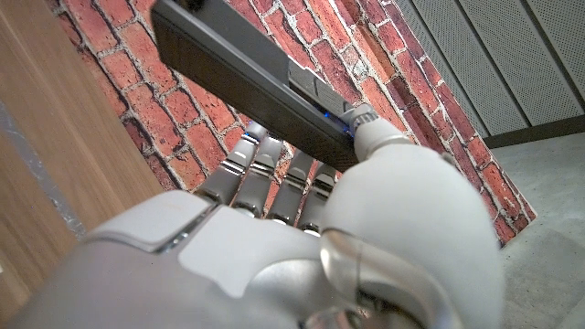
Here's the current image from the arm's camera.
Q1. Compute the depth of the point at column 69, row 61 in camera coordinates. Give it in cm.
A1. 44.1 centimetres

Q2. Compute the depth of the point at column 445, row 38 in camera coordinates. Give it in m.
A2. 1.197 metres

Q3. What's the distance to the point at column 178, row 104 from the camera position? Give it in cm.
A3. 52.9 centimetres

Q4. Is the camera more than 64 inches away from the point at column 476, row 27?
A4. No

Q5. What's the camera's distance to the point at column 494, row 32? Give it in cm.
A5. 100.8 centimetres

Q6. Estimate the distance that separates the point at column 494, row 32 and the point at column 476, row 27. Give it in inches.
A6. 3.2 inches

